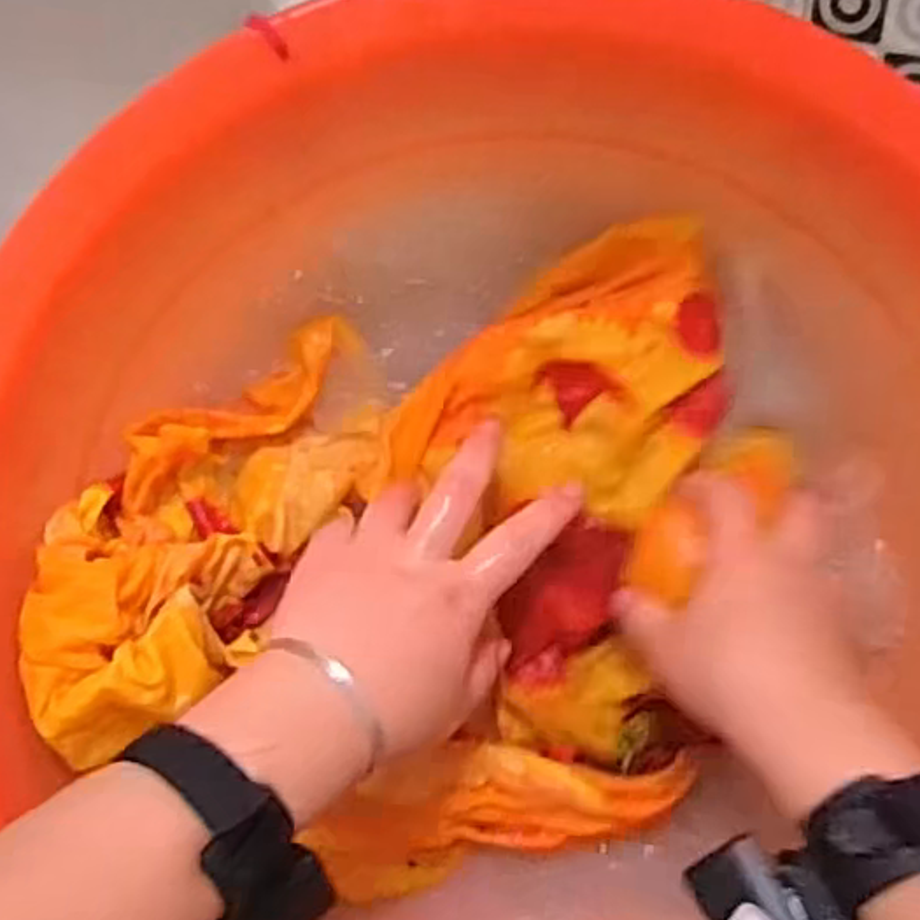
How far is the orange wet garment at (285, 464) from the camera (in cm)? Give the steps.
Edges: (30, 571), (647, 571)
True span: about 26.3 cm
Span in pixels = 647 - 30 = 617 px
Focal length: about 1090 px
Distance from the camera = focal length * true span / span in pixels = 1090 * 26.3 / 617 = 46.5 cm
